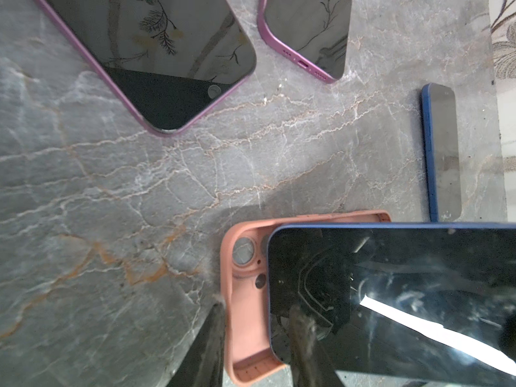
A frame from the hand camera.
Does moving the blue phone at column 442, row 173 to the image centre require decreasing its x-coordinate?

yes

If only the left half of the picture were kept, would the blue phone at column 442, row 173 be cropped out?

yes

Does the purple phone at column 305, row 27 fail to be nearer the camera than the blue phone at column 442, row 173?

no

If the blue phone at column 442, row 173 gets picked up only if it is not farther from the camera than the purple phone at column 305, row 27, does the blue phone at column 442, row 173 get picked up?

no

